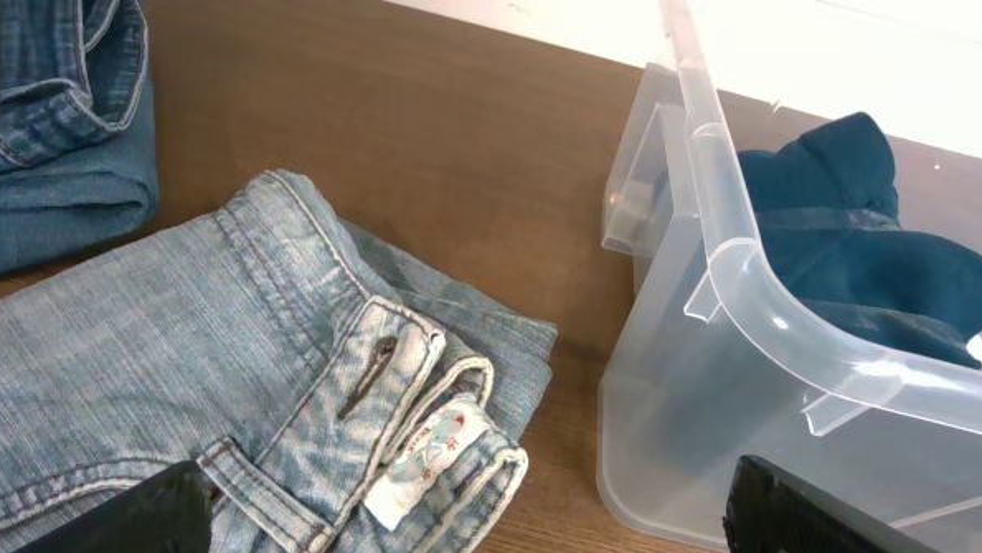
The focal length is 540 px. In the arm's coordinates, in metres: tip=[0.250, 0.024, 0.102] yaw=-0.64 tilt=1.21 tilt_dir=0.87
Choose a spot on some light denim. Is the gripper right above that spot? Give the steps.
Light denim: at (180, 354)
Where the gripper would land: below the image
Offset right in the image ≈ -0.092 m
Offset up in the image ≈ 0.075 m
Image right, in the arm's axes = (cos(yaw), sin(yaw)) = (cos(-0.64), sin(-0.64)) = (0.802, -0.597)
Image up, in the arm's axes = (-sin(yaw), cos(yaw)) = (0.597, 0.802)
Move = offset right · image right + offset up · image up = -0.092 · (0.802, -0.597) + 0.075 · (0.597, 0.802) = (-0.029, 0.115) m
Target = tip + move = (0.250, 0.024) + (-0.029, 0.115) = (0.221, 0.139) m
Distance to move = √((-0.029)² + 0.115²) = 0.119 m
Lined up (within 0.02 m)? 0.119 ≥ 0.02, so no
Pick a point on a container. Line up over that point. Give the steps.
Container: at (738, 378)
Where the gripper would land: below the image
Offset right in the image ≈ 0.077 m
Offset up in the image ≈ 0.045 m
Image right, in the arm's axes = (cos(yaw), sin(yaw)) = (cos(-0.64), sin(-0.64)) = (0.802, -0.597)
Image up, in the arm's axes = (-sin(yaw), cos(yaw)) = (0.597, 0.802)
Move = offset right · image right + offset up · image up = 0.077 · (0.802, -0.597) + 0.045 · (0.597, 0.802) = (0.089, -0.010) m
Target = tip + move = (0.250, 0.024) + (0.089, -0.010) = (0.339, 0.014) m
Distance to move = √(0.089² + (-0.010)²) = 0.090 m
Already lined up (within 0.02 m)? 0.090 ≥ 0.02, so no
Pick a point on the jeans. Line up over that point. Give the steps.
Jeans: at (48, 93)
Where the gripper would land: below the image
Offset right in the image ≈ -0.180 m
Offset up in the image ≈ 0.181 m
Image right, in the arm's axes = (cos(yaw), sin(yaw)) = (cos(-0.64), sin(-0.64)) = (0.802, -0.597)
Image up, in the arm's axes = (-sin(yaw), cos(yaw)) = (0.597, 0.802)
Move = offset right · image right + offset up · image up = -0.180 · (0.802, -0.597) + 0.181 · (0.597, 0.802) = (-0.036, 0.253) m
Target = tip + move = (0.250, 0.024) + (-0.036, 0.253) = (0.214, 0.277) m
Distance to move = √((-0.036)² + 0.253²) = 0.256 m
Already lined up (within 0.02 m)? 0.256 ≥ 0.02, so no
